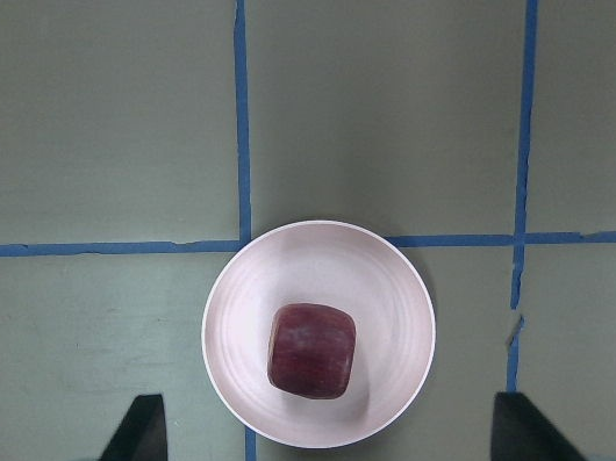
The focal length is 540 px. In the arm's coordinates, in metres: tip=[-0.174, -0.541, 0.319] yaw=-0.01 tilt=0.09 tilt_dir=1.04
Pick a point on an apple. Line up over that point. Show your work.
Apple: pixel (312, 350)
Going straight down, the gripper lands at: (293, 276)
Offset right in the picture ≈ 0.010 m
Offset up in the picture ≈ -0.046 m
Picture right, in the arm's axes = (cos(yaw), sin(yaw)) = (cos(-0.01), sin(-0.01)) = (1.000, -0.010)
Picture up, in the arm's axes = (-sin(yaw), cos(yaw)) = (0.010, 1.000)
Move = offset right * picture right + offset up * picture up = 0.010 * (1.000, -0.010) + (-0.046) * (0.010, 1.000) = (0.010, -0.046) m
Target = tip + move = (-0.174, -0.541) + (0.010, -0.046) = (-0.164, -0.587) m
Distance to move = sqrt(0.010^2 + (-0.046)^2) = 0.047 m
Lined up to begin with (within 0.02 m)? 0.047 >= 0.02, so no
